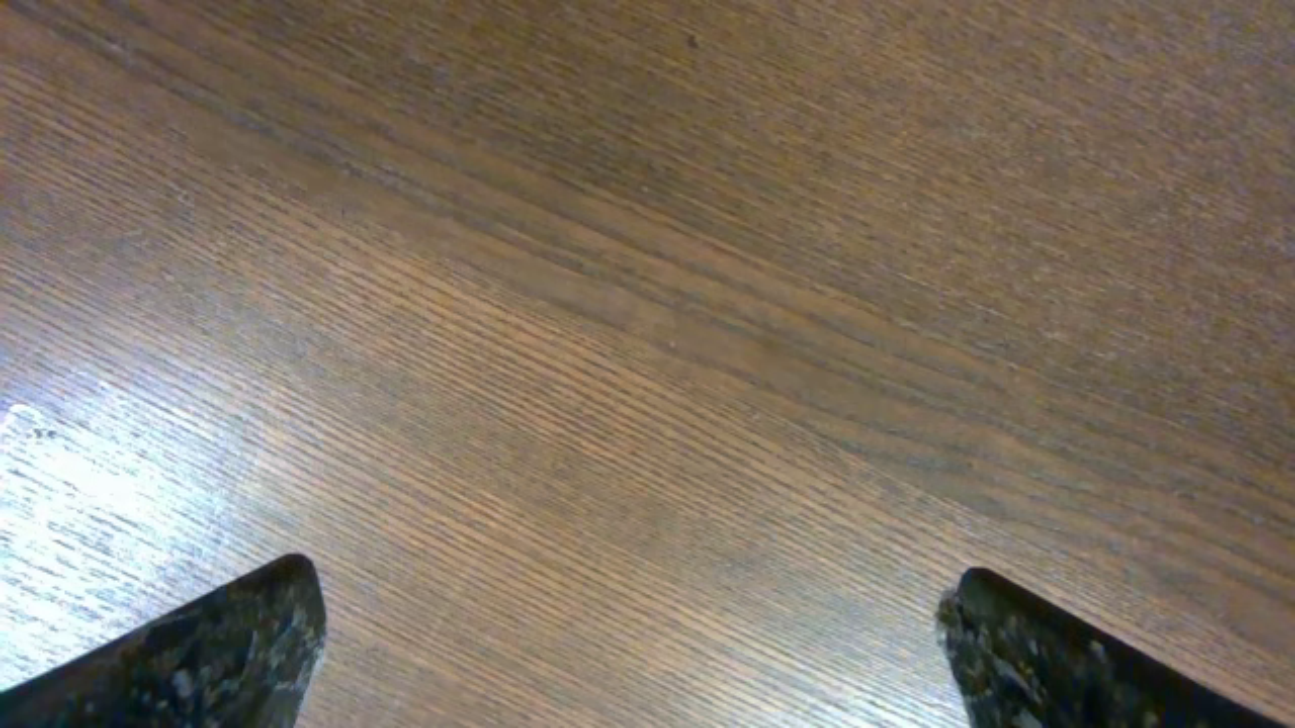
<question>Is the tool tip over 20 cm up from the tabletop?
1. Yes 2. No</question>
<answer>2. No</answer>
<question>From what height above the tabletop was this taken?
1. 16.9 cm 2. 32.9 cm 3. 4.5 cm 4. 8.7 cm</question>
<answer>1. 16.9 cm</answer>
